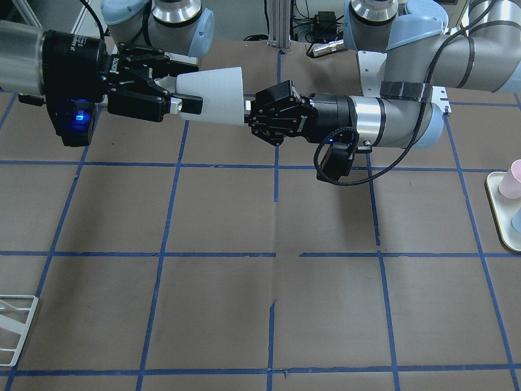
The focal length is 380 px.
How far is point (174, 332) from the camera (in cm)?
76.1
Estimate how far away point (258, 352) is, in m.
0.746
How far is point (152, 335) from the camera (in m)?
0.752
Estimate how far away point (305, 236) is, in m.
0.880
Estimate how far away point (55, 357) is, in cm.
72.3
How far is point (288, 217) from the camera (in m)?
0.900
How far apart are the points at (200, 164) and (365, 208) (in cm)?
43.1
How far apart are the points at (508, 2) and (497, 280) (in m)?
0.567
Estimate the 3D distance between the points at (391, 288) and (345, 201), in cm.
23.3
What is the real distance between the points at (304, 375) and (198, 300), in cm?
26.4
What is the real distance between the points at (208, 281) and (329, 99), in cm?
48.5
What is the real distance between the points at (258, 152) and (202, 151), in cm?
14.6
